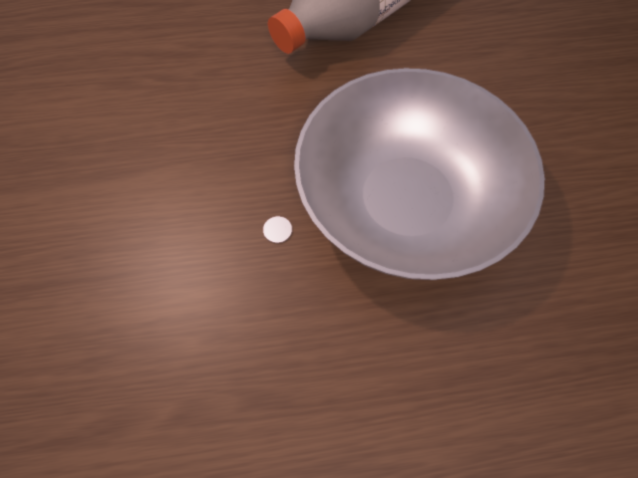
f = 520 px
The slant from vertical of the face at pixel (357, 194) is 85 deg.
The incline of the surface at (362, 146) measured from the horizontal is 32 deg.
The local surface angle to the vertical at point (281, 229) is 90 deg.
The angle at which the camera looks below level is 65 deg.
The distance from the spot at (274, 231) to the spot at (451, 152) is 146 mm.
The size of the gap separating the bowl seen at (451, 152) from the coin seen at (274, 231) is 28 mm.
